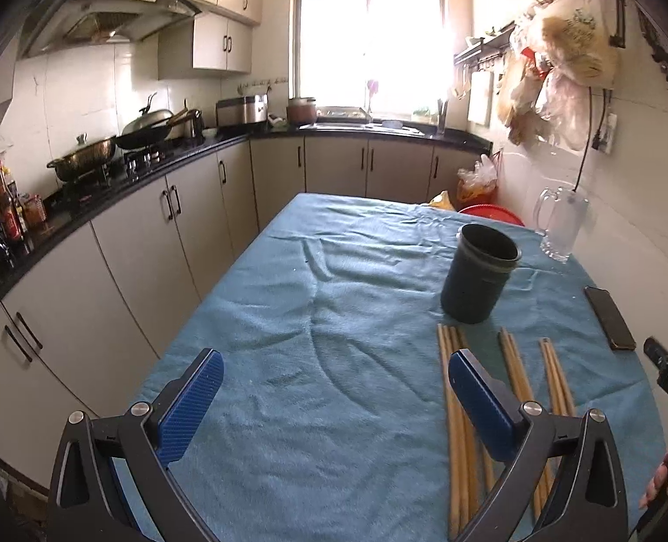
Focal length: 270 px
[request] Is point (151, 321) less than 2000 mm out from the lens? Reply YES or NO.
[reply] YES
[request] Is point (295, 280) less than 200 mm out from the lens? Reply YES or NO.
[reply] NO
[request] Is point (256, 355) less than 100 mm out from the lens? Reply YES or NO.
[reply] NO
